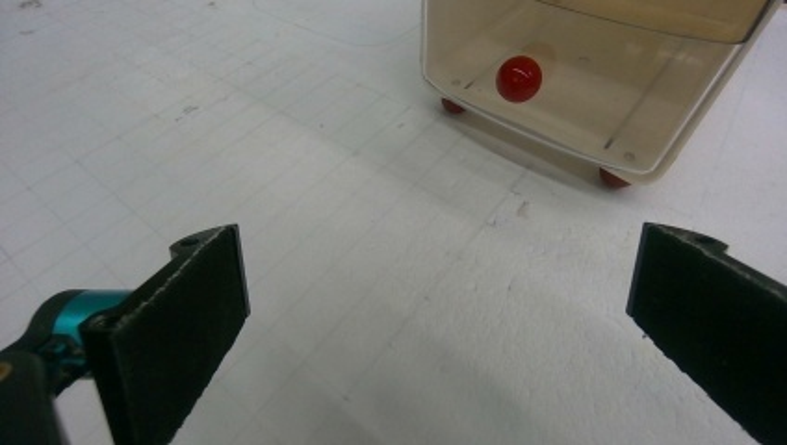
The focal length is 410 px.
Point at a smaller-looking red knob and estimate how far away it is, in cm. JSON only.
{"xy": [516, 73], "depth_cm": 15.1}
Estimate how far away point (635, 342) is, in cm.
14.5
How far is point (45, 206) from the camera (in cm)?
19.3
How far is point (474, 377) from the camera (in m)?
0.139
